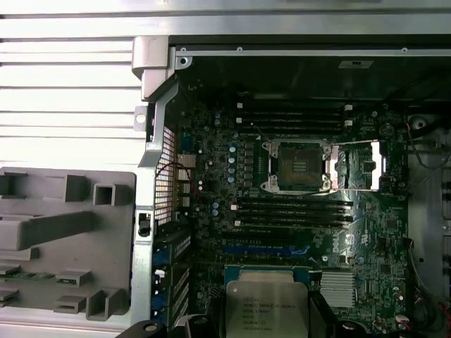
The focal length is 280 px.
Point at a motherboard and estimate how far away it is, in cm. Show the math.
Pixel: (287, 184)
Opposite edges: (187, 214), (407, 217)
Apparent span = √((407 - 187)² + (217 - 214)²) = 220 px
Real span ≈ 29.1 cm
Distance from the camera = focal length × real span / apparent span = 280 × 29.1 / 220 = 37.0 cm
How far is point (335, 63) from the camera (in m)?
0.249
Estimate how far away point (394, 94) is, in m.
0.341
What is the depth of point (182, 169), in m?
0.358
